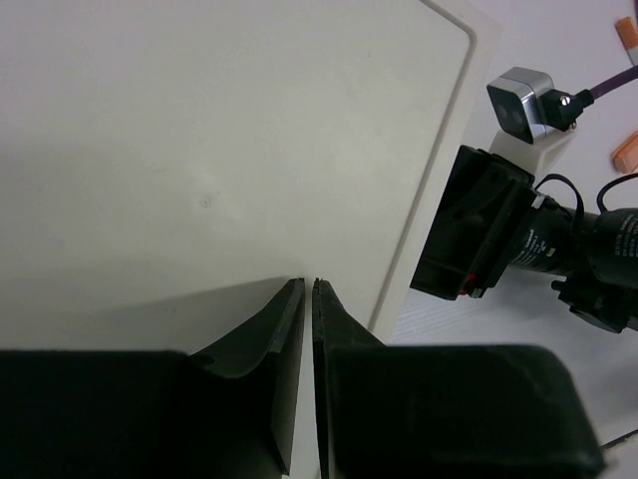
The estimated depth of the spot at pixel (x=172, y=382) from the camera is 32 mm.
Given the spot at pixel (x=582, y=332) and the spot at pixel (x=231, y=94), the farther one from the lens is the spot at pixel (x=582, y=332).
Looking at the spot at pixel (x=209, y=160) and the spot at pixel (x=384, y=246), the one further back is the spot at pixel (x=384, y=246).
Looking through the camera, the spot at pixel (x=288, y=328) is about 96 mm away.
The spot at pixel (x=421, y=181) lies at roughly 161 mm from the camera.
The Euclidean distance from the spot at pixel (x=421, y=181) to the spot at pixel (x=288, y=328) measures 93 mm.
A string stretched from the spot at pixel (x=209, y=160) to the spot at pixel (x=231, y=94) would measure 24 mm.
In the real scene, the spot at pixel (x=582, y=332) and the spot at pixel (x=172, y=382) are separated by 502 mm, point to point.
